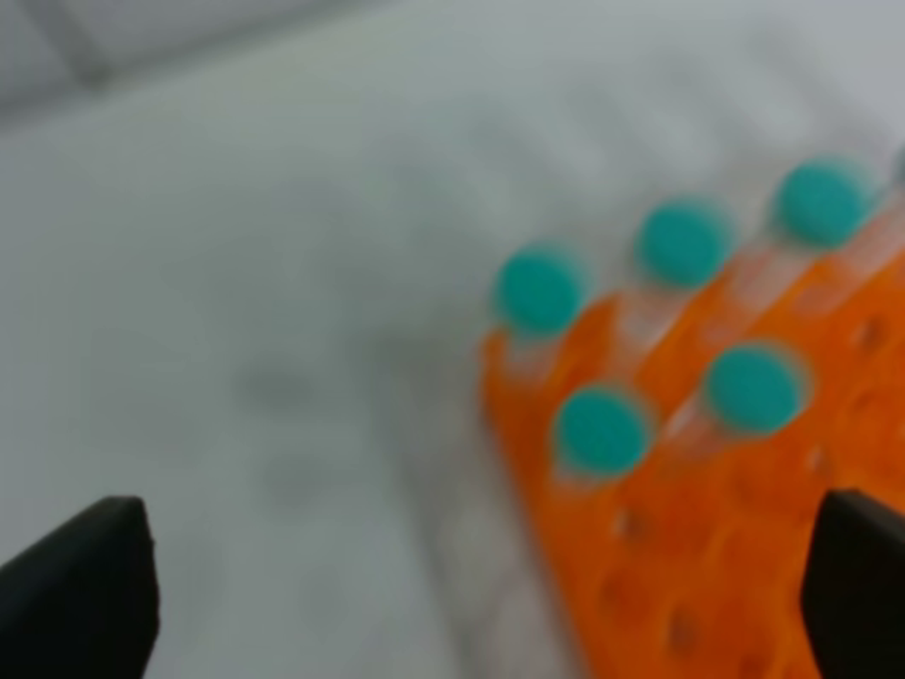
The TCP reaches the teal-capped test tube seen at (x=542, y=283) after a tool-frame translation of 1.8 cm right, 0.5 cm up and 10.4 cm forward.
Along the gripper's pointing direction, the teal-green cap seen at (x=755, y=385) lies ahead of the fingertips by 6.7 cm.
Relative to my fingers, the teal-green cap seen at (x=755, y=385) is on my right.
